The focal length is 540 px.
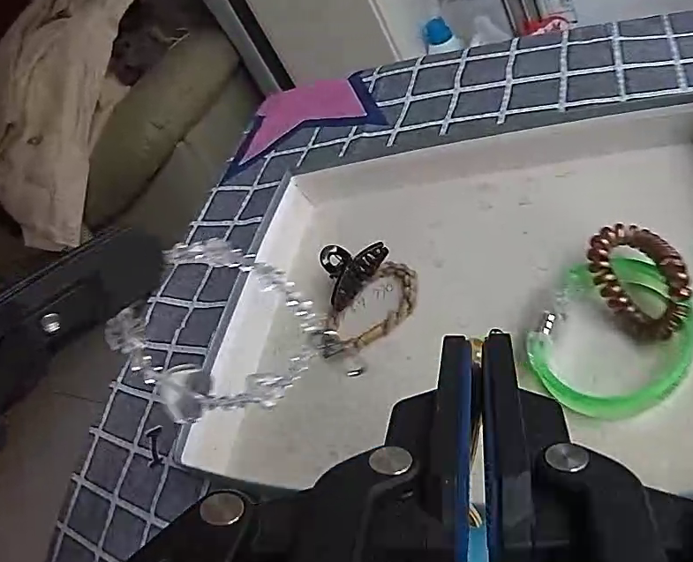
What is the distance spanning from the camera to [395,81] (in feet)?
1.44

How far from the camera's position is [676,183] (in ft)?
0.80

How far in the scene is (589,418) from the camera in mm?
204

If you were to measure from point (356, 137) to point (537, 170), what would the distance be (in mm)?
167

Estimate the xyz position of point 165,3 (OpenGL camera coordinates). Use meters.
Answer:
(-0.460, 0.624, -1.115)

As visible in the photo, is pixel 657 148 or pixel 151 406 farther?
pixel 151 406

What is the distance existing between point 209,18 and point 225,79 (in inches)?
6.57

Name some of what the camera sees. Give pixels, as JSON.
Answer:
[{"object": "green bangle", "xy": [609, 373]}, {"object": "braided tan bracelet", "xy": [396, 316]}, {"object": "brown spiral hair tie", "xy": [638, 279]}, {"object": "clear bead bracelet", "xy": [238, 318]}]

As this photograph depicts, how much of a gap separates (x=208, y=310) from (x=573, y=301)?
0.25 meters

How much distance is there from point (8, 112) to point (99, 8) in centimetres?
30.1

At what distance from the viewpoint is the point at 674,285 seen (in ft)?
0.62

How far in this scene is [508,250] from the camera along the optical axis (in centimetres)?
27.6

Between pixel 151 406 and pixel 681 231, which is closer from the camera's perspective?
pixel 681 231

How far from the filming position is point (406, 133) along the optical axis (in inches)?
15.41

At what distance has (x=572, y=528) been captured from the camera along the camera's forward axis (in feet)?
0.22

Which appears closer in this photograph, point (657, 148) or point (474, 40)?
point (657, 148)

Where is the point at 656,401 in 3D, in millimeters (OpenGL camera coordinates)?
(120, -52, -188)

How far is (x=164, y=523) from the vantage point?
0.29 metres
